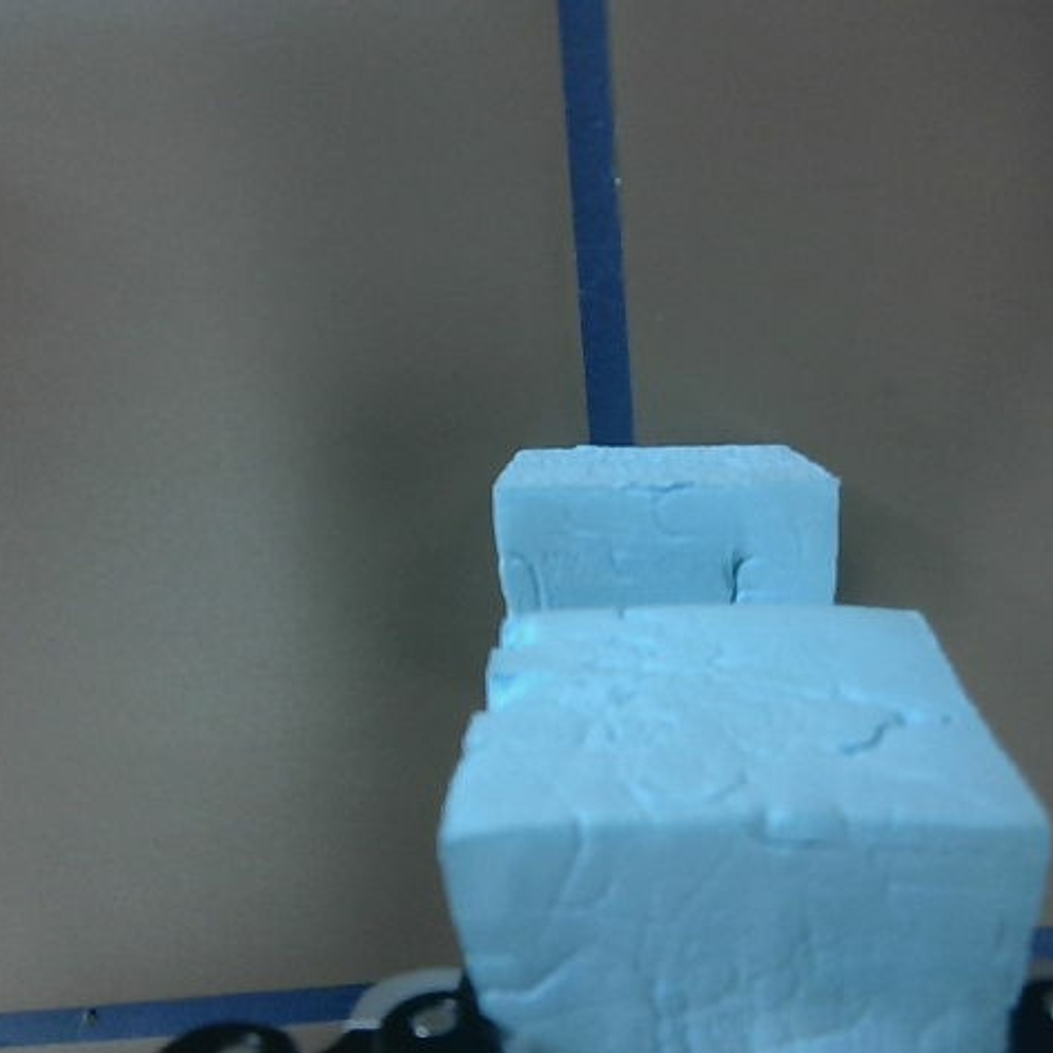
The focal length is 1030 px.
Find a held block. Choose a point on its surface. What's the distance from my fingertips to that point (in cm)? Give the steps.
Where the fingertips would meet: pixel (716, 908), depth: about 16.0 cm
Held block: pixel (746, 858), depth: about 10.4 cm
Forward = object depth - fingertip depth = 10.4 - 16.0 = -5.6 cm
Right of the fingertips: about -0.1 cm
Down from the fingertips: about -2.5 cm
Straight-line distance = sqrt(forward^2 + right^2 + down^2) = sqrt((-5.6)^2 + (-0.1)^2 + (-2.5)^2) = 6.1 cm
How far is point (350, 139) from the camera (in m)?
0.214
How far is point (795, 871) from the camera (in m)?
0.105
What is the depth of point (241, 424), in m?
0.225
